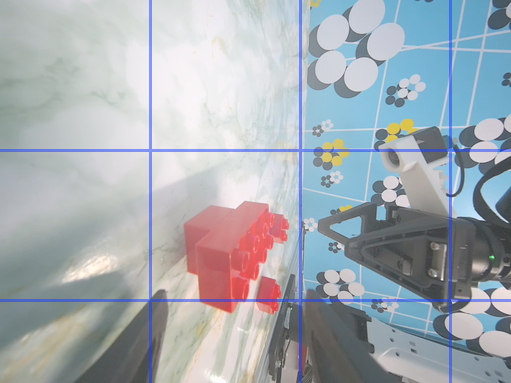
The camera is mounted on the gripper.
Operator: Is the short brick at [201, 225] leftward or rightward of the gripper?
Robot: left
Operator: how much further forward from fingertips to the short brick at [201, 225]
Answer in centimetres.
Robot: about 4.0 cm
